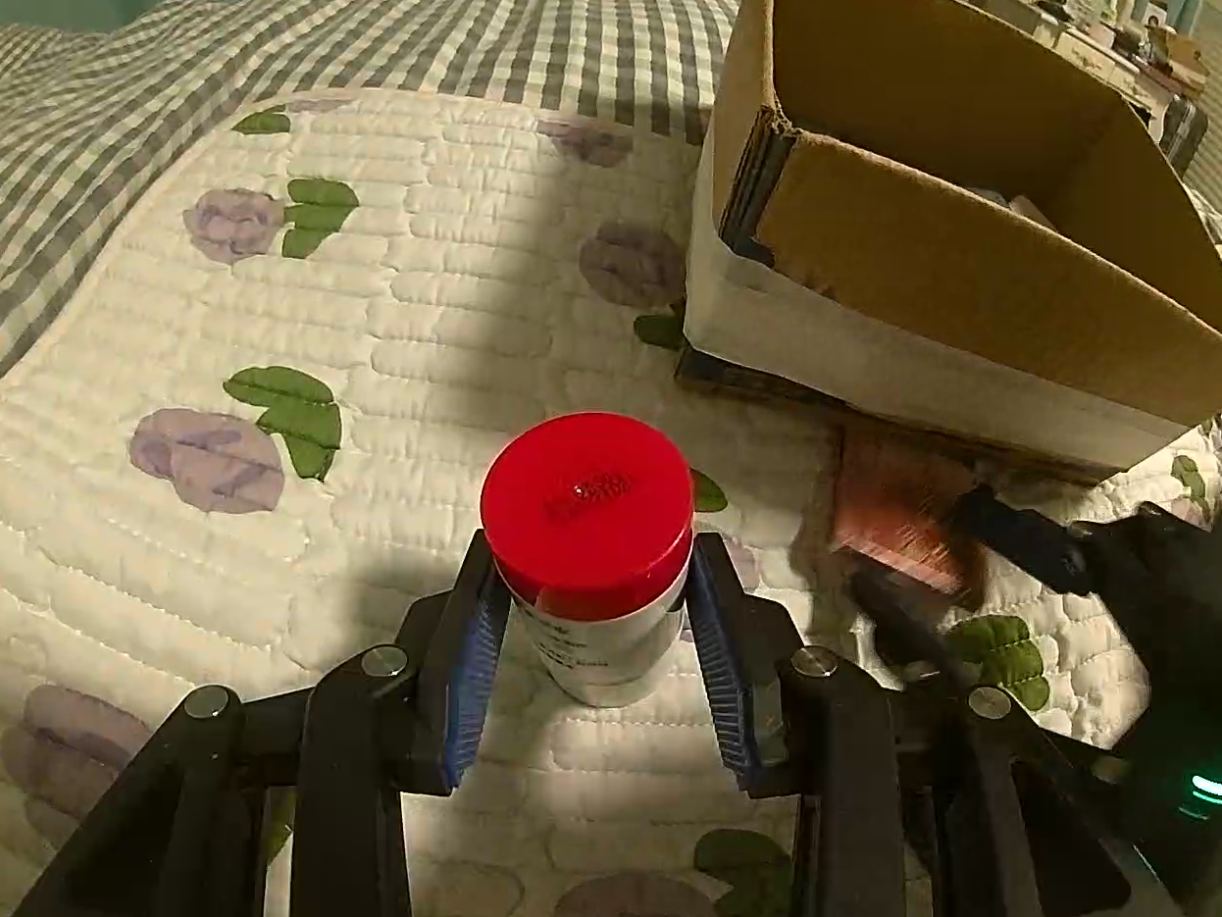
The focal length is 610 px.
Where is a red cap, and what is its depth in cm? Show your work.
Location: (587, 501)
Edge pixels: (482, 516), (691, 516)
Size in pixels = 691 - 482 = 209 px
Physical size ~ 3.4 cm
Depth = focal length * physical size / size in pixels = 610 * 3.4 / 209 = 9.9 cm
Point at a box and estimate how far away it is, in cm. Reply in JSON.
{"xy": [849, 266], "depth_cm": 13.8}
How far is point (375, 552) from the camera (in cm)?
15.2
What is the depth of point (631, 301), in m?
0.221
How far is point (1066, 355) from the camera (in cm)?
14.0
